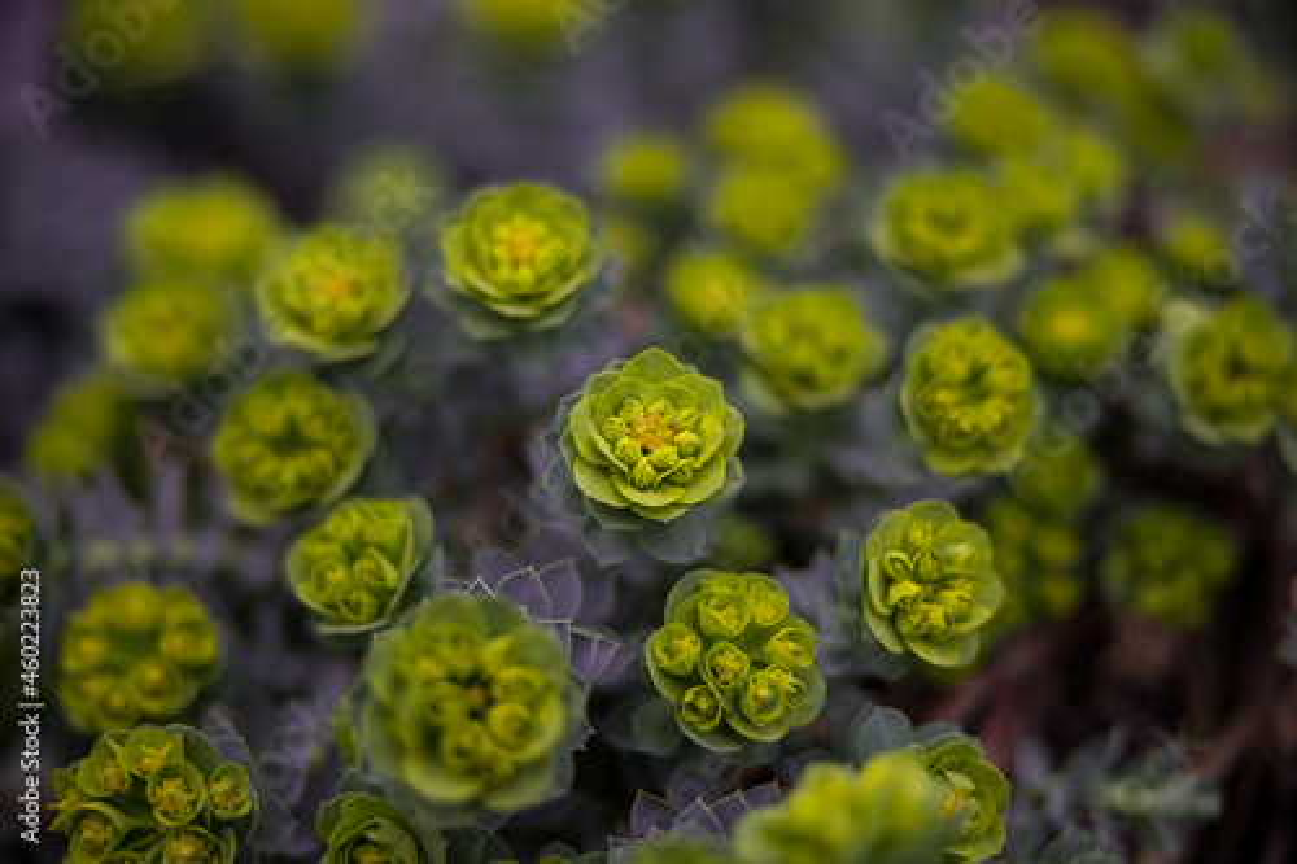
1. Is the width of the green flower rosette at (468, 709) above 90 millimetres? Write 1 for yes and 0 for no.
0
